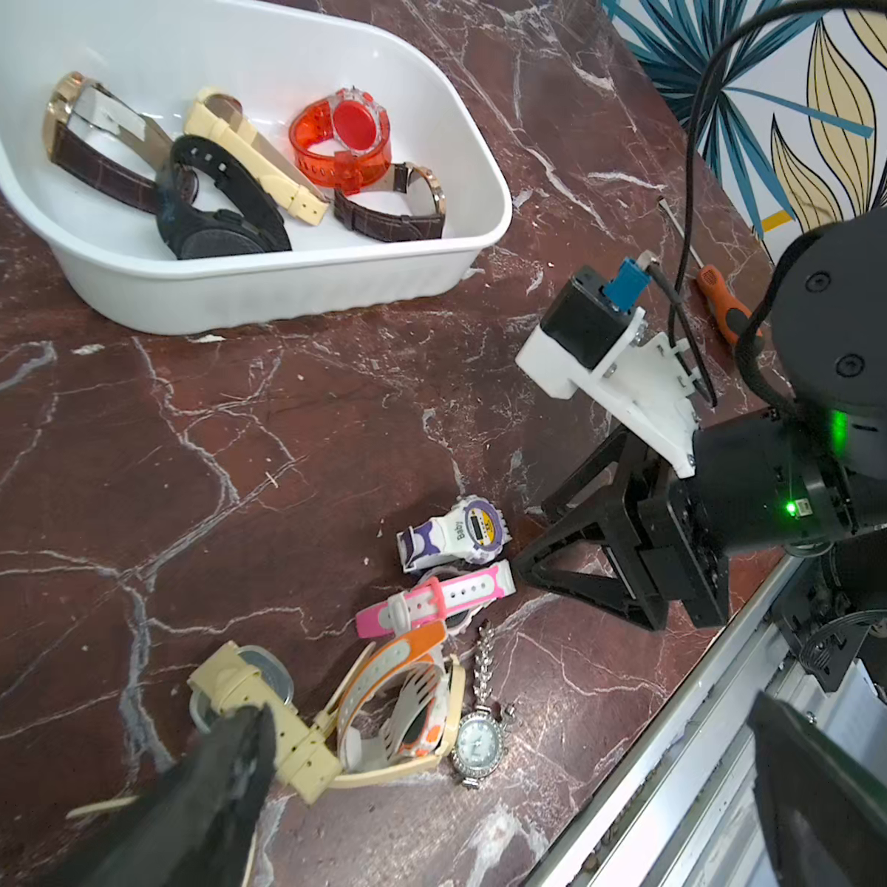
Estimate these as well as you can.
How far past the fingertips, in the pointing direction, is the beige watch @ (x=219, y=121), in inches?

9.9 in.

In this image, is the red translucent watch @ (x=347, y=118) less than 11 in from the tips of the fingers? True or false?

False.

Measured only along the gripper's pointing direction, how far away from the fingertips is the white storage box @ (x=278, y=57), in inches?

12.0 in.

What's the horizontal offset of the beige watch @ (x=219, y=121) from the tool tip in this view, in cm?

Left by 15.9 cm.

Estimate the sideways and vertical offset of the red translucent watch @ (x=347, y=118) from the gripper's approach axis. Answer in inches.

Left by 4.3 in, up by 4.7 in.

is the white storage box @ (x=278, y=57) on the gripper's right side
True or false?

False.

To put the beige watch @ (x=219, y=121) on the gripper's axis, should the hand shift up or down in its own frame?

Up.

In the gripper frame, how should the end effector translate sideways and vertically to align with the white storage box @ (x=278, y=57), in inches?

Left by 5.6 in, up by 5.8 in.

